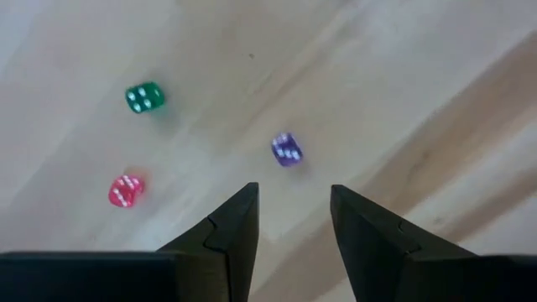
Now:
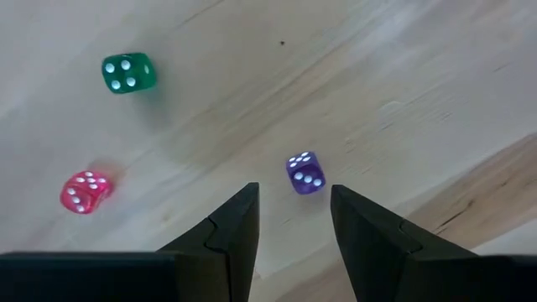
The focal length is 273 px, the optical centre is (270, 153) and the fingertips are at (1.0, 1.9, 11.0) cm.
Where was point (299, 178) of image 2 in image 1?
[281, 154]
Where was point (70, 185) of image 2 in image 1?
[114, 187]
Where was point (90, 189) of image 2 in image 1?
[128, 188]
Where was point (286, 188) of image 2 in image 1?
[274, 164]
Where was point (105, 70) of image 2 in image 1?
[128, 97]
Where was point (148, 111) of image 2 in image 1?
[162, 123]
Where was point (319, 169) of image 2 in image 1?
[295, 145]
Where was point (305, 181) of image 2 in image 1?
[287, 156]
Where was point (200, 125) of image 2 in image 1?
[201, 127]
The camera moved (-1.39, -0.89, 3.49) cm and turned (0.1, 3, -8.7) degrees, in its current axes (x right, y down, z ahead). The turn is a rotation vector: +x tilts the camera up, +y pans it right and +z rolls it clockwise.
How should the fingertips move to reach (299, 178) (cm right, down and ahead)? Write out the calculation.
In image 1: (281, 154)
Lens distortion: small
With the camera's turn undone = (281, 154) rotated by (-0.1, -3, 8.7) degrees = (266, 155)
Disparity in x = 266 - 299 = -33 px
Pixels from centre = 266 - 270 = -4 px
Depth = (focal length * move right - pixels from centre * move ahead) / disparity = (273 * (-1.39) - (-4) * 3.49) / (-33) = (-379.47 - (-13.96)) / (-33) = -365.51 / (-33) = 11.1 cm
Right of the camera = (x - centre x) * depth / focal length = (299 - 270) * 11.1 / 273 = 1.2 cm
Down from the camera = (y - centre y) * depth / focal length = (178 - 153) * 11.1 / 273 = 1.0 cm
From the fingertips = (right, down, depth) - fingertips = (1.2, 1.0, 11.1) - (1.0, 1.9, 11.0) = (0.2, -0.9, 0.1) cm
Would closing now pinch that exact spot? yes
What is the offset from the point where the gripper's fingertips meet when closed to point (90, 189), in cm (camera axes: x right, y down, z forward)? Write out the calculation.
In image 1: (128, 188)
Lens distortion: small
With the camera's turn undone = (128, 188) rotated by (-0.1, -3, 8.7) degrees = (105, 166)
Disparity in y = 166 - 189 = -23 px
Pixels from centre = 166 - 153 = 13 px
Depth = (focal length * move down - pixels from centre * move ahead) / disparity = (273 * (-0.89) - 13 * 3.49) / (-23) = (-242.97 - 45.37) / (-23) = -288.34 / (-23) = 12.5 cm
Right of the camera ~ -8.4 cm
Down from the camera ~ 1.7 cm
From the fingertips = (right, down, depth) - fingertips = (-8.4, 1.7, 12.5) - (1.0, 1.9, 11.0) = (-9.4, -0.2, 1.5) cm
Would closing now pinch that exact spot? no
